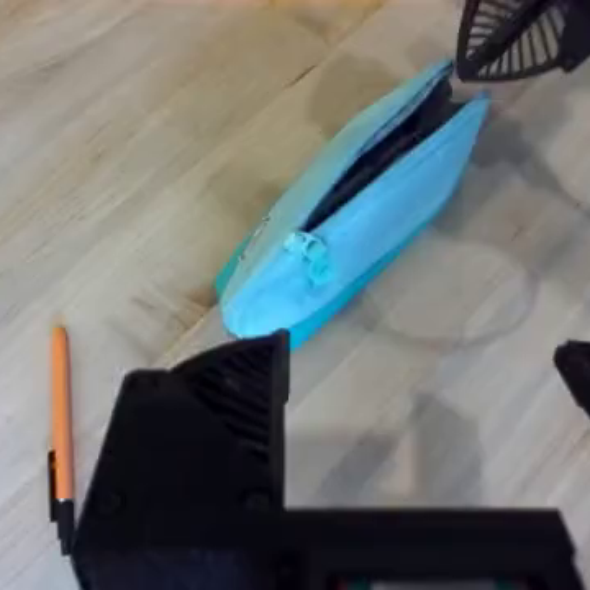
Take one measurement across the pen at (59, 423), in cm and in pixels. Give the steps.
True size: about 14.5 cm
Opposite edges: (57, 326), (63, 552)
Size in pixels = sqrt((63 - 57)^2 + (552 - 326)^2) = 226 px
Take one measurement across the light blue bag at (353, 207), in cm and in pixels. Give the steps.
True size: about 22.3 cm
Opposite edges: (234, 333), (454, 103)
Size in pixels = sqrt((454 - 234)^2 + (333 - 103)^2) = 318 px
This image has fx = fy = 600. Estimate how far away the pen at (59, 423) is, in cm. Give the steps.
Distance from the camera = focal length * true size / size in pixels = 600 * 14.5 / 226 = 38.5 cm
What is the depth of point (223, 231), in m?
0.442
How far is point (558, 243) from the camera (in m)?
0.463
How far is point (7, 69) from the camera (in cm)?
46.7
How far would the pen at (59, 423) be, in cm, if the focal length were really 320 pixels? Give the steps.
Distance from the camera = focal length * true size / size in pixels = 320 * 14.5 / 226 = 20.5 cm
